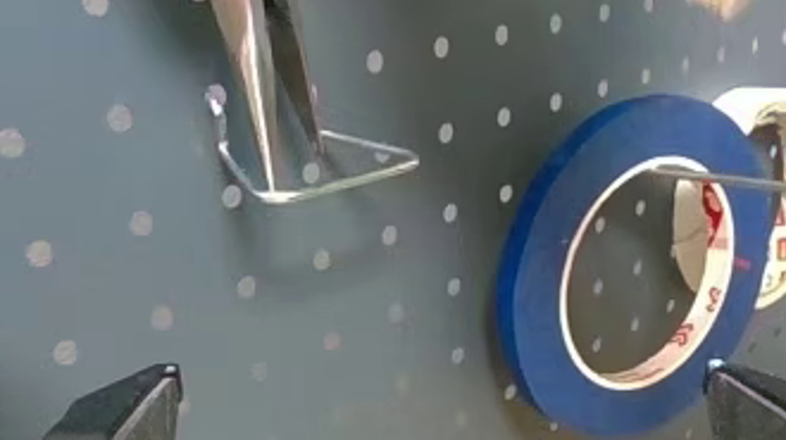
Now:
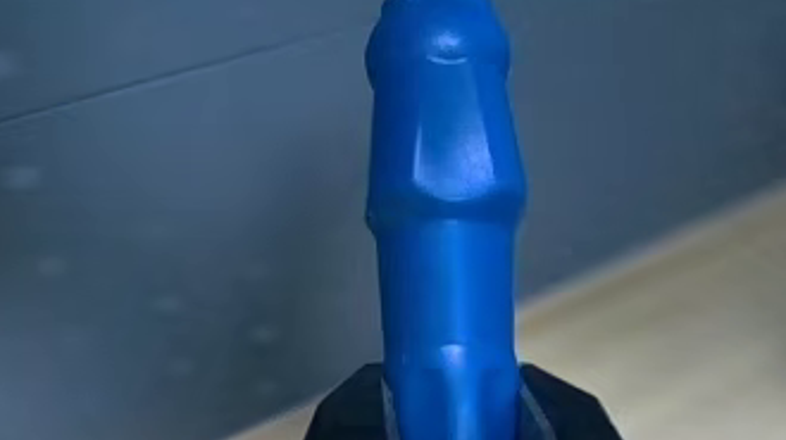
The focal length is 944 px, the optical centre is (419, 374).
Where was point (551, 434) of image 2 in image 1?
on the gripper
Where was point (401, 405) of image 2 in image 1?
on the gripper
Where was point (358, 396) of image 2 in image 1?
on the gripper
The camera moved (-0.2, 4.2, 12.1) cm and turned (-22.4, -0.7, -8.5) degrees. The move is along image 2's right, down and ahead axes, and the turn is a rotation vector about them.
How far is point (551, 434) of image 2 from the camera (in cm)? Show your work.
Same point in image 1: it moves with the camera, so can't triangulate
Depth by eye ~ 10.7 cm
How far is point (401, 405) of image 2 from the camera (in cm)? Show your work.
Same point in image 1: it moves with the camera, so can't triangulate
Depth by eye ~ 11.2 cm
